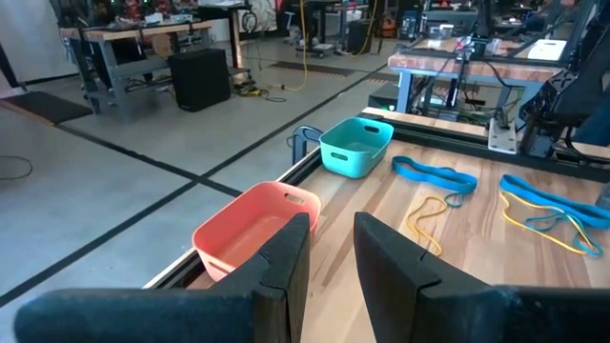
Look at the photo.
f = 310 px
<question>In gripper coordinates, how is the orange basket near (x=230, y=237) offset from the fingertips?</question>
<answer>Left by 4.4 inches, down by 6.3 inches, forward by 9.9 inches.</answer>
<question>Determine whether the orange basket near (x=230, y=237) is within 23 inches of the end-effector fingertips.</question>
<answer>Yes.</answer>
